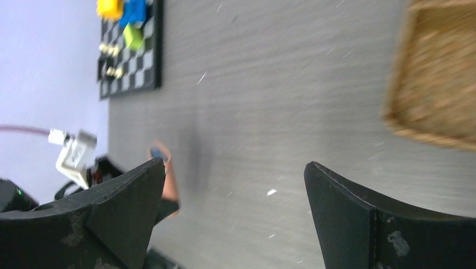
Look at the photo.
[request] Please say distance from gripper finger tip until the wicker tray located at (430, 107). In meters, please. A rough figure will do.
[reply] About 0.20 meters from the wicker tray located at (430, 107).
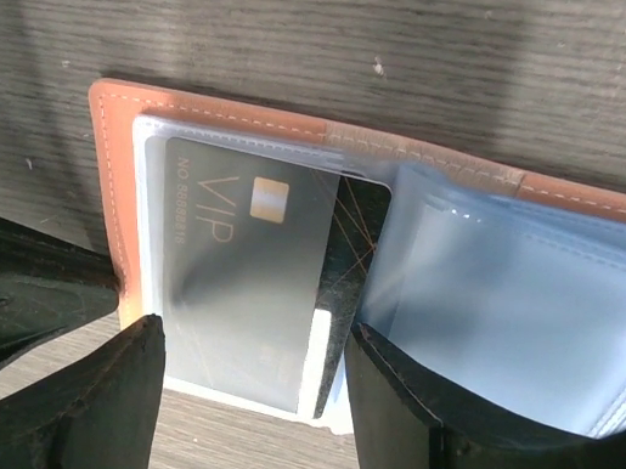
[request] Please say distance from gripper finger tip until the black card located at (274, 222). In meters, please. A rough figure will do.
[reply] About 0.04 meters from the black card located at (274, 222).
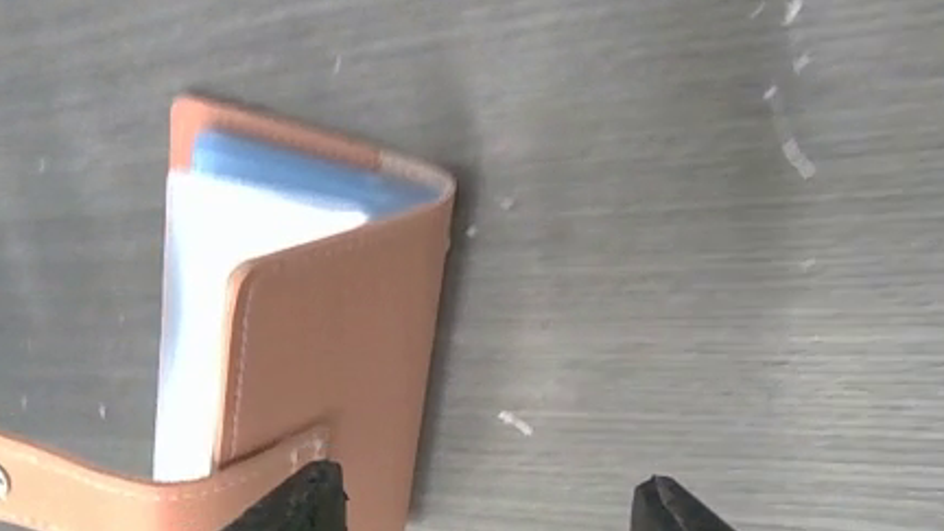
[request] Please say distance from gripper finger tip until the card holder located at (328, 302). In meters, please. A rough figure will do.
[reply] About 0.06 meters from the card holder located at (328, 302).
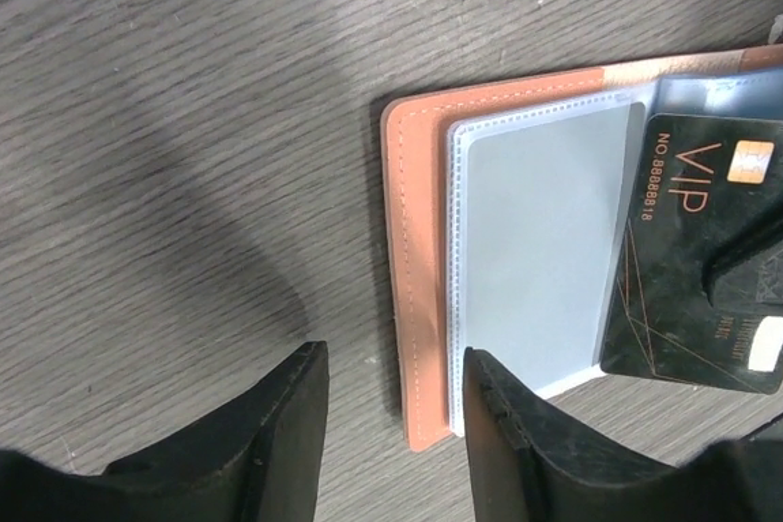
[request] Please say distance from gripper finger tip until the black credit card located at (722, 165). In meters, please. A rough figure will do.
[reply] About 0.10 meters from the black credit card located at (722, 165).
